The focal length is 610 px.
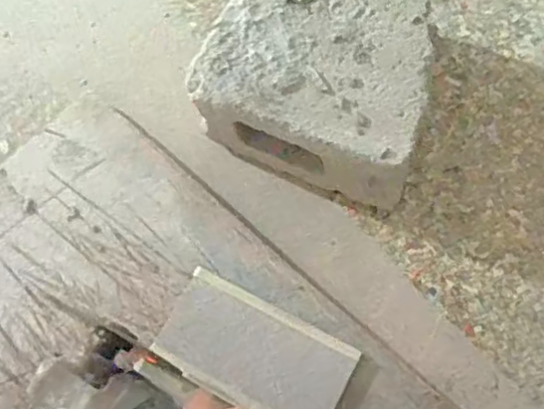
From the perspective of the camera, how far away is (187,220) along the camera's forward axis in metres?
0.54

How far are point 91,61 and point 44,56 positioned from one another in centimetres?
4.8

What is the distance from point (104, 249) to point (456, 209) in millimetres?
310

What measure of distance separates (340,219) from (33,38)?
36.6 cm

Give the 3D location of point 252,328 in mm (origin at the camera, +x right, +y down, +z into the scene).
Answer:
(-15, 99, 494)

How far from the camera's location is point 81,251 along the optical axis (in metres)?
0.54

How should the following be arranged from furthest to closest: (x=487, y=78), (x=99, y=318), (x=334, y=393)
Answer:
(x=487, y=78)
(x=99, y=318)
(x=334, y=393)

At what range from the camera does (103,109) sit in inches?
23.08

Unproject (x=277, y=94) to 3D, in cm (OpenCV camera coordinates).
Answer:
(0.5, -8.7, 48.5)

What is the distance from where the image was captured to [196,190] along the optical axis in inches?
21.66

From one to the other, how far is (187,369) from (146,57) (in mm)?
314

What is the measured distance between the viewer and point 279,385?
476mm

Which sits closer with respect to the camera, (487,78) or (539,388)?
(539,388)

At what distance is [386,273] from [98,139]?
0.934ft

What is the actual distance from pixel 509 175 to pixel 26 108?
0.47 metres

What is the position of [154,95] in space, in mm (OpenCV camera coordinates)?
(-111, -105, 596)

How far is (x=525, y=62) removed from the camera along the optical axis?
23.04 inches

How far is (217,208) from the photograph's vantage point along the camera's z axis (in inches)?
21.33

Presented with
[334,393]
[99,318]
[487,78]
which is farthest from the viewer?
[487,78]

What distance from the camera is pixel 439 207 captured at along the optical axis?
1.782 ft

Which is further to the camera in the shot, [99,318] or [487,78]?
[487,78]

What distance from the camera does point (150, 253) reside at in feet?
1.75

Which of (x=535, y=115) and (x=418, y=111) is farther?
(x=535, y=115)
